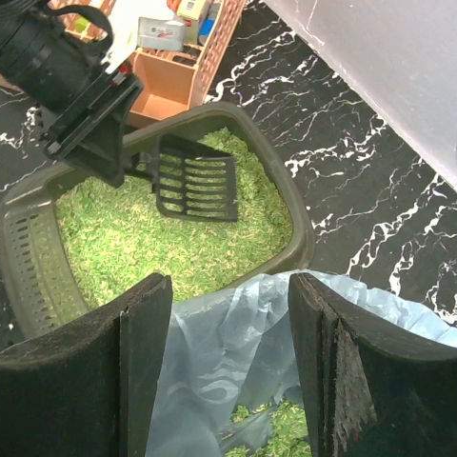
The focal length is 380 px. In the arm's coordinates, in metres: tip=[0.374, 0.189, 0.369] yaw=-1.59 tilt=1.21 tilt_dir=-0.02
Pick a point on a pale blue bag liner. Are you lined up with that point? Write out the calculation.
Pale blue bag liner: pixel (229, 349)
Going straight down, the gripper lands at: (218, 303)
Error right in the image ≈ 0.007 m
Error up in the image ≈ -0.026 m
Image right, in the arm's axes = (cos(yaw), sin(yaw)) = (cos(-1.59), sin(-1.59)) = (-0.019, -1.000)
Image up, in the arm's axes = (-sin(yaw), cos(yaw)) = (1.000, -0.019)
Move = error right * image right + error up * image up = 0.007 * (-0.019, -1.000) + (-0.026) * (1.000, -0.019) = (-0.026, -0.007) m
New position = tip + move = (0.374, 0.189) + (-0.026, -0.007) = (0.348, 0.182) m
Length of the move = sqrt((-0.026)^2 + (-0.007)^2) = 0.027 m
Lined up (within 0.02 m)? 0.027 >= 0.02, so no
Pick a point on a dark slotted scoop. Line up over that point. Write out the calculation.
Dark slotted scoop: pixel (191, 173)
Going straight down, the gripper lands at: (218, 303)
Error right in the image ≈ -0.035 m
Error up in the image ≈ 0.183 m
Image right, in the arm's axes = (cos(yaw), sin(yaw)) = (cos(-1.59), sin(-1.59)) = (-0.019, -1.000)
Image up, in the arm's axes = (-sin(yaw), cos(yaw)) = (1.000, -0.019)
Move = error right * image right + error up * image up = -0.035 * (-0.019, -1.000) + 0.183 * (1.000, -0.019) = (0.184, 0.032) m
New position = tip + move = (0.374, 0.189) + (0.184, 0.032) = (0.558, 0.221) m
Length of the move = sqrt(0.184^2 + 0.032^2) = 0.187 m
Lined up to begin with (within 0.02 m)? 0.187 >= 0.02, so no
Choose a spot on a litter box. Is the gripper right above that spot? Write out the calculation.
Litter box: pixel (41, 286)
Going straight down, the gripper lands at: (218, 303)
Error right in the image ≈ -0.199 m
Error up in the image ≈ 0.047 m
Image right, in the arm's axes = (cos(yaw), sin(yaw)) = (cos(-1.59), sin(-1.59)) = (-0.019, -1.000)
Image up, in the arm's axes = (-sin(yaw), cos(yaw)) = (1.000, -0.019)
Move = error right * image right + error up * image up = -0.199 * (-0.019, -1.000) + 0.047 * (1.000, -0.019) = (0.051, 0.198) m
New position = tip + move = (0.374, 0.189) + (0.051, 0.198) = (0.425, 0.387) m
Length of the move = sqrt(0.051^2 + 0.198^2) = 0.204 m
Lined up (within 0.02 m)? 0.204 >= 0.02, so no
